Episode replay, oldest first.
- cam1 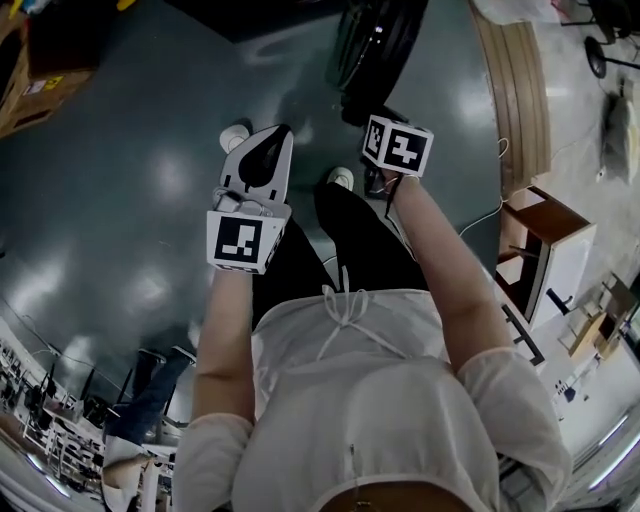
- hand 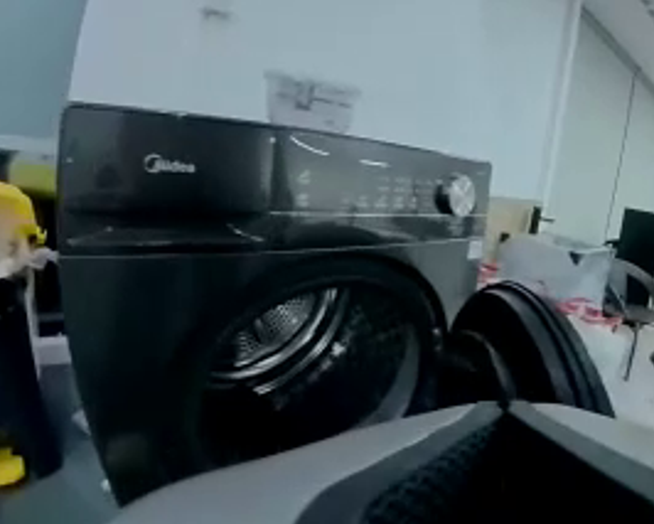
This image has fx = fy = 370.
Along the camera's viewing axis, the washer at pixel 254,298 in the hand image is 44.6 cm out.
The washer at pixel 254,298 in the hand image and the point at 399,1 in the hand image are 136.2 cm apart.
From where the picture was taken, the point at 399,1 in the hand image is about 125.4 cm away.
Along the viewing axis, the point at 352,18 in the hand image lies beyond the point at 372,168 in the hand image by 75.2 cm.
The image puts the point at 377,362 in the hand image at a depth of 68.9 cm.
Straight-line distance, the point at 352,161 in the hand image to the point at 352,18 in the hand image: 107.2 cm.
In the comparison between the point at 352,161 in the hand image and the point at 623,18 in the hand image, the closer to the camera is the point at 352,161 in the hand image.
